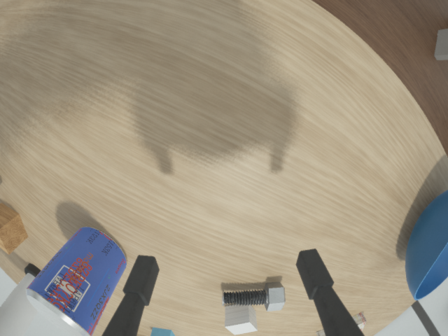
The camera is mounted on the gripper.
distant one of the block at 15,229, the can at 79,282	The block.
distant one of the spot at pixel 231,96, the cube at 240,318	The cube at 240,318.
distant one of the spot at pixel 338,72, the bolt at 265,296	The bolt at 265,296.
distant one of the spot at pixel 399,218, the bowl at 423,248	The spot at pixel 399,218.
